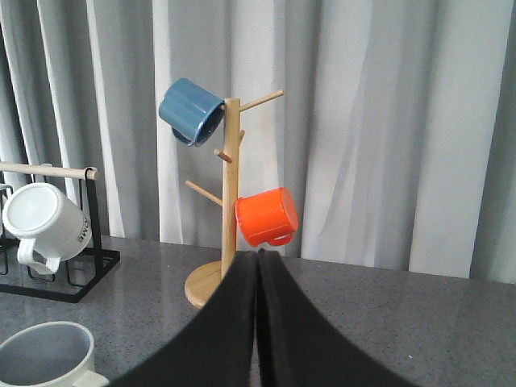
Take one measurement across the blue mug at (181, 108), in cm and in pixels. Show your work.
Real size: about 8.3 cm
Opposite edges: (163, 97), (215, 128)
Size in the image = sqrt((215 - 163)^2 + (128 - 97)^2) = 61 px
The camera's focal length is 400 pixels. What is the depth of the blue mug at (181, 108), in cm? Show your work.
Distance from the camera = focal length * real size / size in the image = 400 * 8.3 / 61 = 54.4 cm
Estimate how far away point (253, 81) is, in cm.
64.4
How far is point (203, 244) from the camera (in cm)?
76.0
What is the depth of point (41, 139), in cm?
75.5
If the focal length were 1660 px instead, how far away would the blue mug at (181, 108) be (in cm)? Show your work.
Distance from the camera = focal length * real size / size in the image = 1660 * 8.3 / 61 = 225.9 cm
